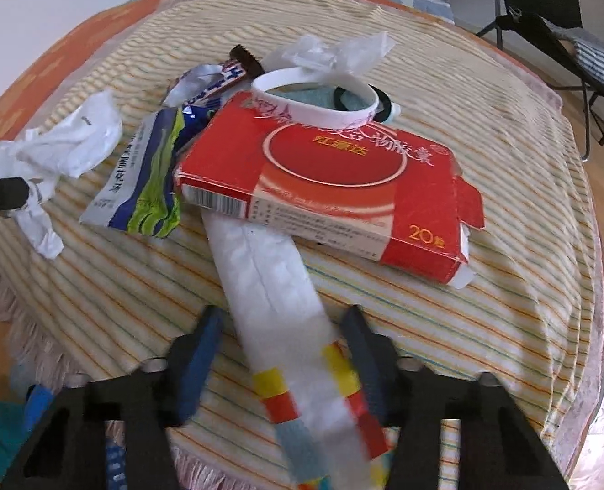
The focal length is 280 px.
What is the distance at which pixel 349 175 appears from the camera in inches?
4.89

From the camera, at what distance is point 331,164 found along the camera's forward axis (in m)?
0.126

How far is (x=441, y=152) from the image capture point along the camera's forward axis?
0.445 ft

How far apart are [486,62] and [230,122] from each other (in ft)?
1.076

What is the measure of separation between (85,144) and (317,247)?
0.160 metres

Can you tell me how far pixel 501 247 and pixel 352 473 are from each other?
141 millimetres

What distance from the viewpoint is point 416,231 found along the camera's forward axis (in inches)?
4.58

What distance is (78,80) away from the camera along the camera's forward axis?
0.711ft

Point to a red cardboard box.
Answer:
[334,190]

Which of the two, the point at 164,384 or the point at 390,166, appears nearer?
the point at 164,384

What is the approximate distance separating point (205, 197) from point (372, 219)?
0.072 meters

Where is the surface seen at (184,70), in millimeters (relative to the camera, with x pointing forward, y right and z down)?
(196, -101, -154)

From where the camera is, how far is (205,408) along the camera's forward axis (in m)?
0.106

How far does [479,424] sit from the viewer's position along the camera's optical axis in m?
0.053

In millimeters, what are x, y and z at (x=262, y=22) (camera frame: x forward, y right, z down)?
(235, -39, -245)

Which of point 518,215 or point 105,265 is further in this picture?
point 518,215

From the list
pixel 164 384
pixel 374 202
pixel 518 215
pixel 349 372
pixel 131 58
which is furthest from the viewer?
pixel 131 58

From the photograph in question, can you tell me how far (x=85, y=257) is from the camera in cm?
13.0
